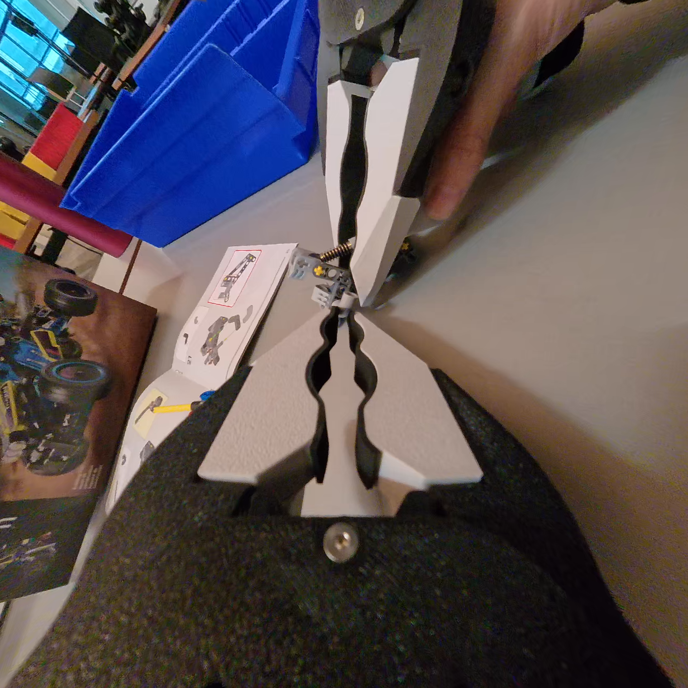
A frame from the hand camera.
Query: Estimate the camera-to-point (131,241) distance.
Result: About 49.3 centimeters.
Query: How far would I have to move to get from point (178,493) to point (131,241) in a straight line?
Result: About 58.1 centimeters.
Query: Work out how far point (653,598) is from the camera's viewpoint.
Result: About 8.3 centimeters.
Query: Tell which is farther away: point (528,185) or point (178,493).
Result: Point (528,185).
